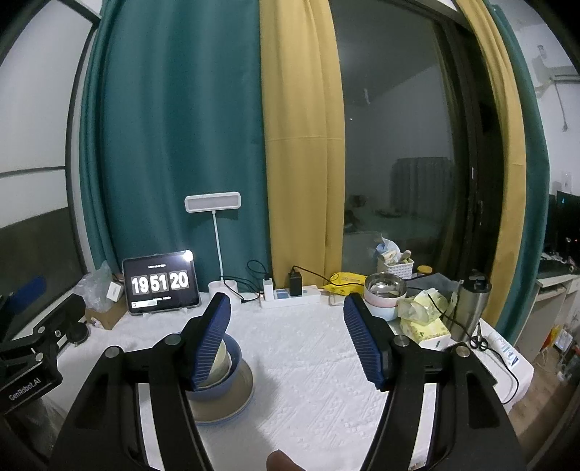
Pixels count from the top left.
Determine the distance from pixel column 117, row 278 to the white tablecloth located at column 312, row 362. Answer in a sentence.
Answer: The white tablecloth located at column 312, row 362 lies at a distance from pixel column 117, row 278 of about 0.686 metres.
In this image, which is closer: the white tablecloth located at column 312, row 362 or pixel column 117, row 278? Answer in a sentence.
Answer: In the comparison between the white tablecloth located at column 312, row 362 and pixel column 117, row 278, the closer to the camera is the white tablecloth located at column 312, row 362.
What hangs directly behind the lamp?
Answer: A teal curtain
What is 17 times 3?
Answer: 17 times 3 is 51.
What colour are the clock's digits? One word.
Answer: White
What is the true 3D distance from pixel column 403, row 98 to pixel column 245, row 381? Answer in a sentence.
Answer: As the crow flies, pixel column 403, row 98 to pixel column 245, row 381 is 1.324 metres.
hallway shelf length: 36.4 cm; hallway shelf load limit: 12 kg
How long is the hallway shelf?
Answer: The hallway shelf is 36.4 cm long.
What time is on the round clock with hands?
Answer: The clock on the table is rectangular and digital, with no hands.
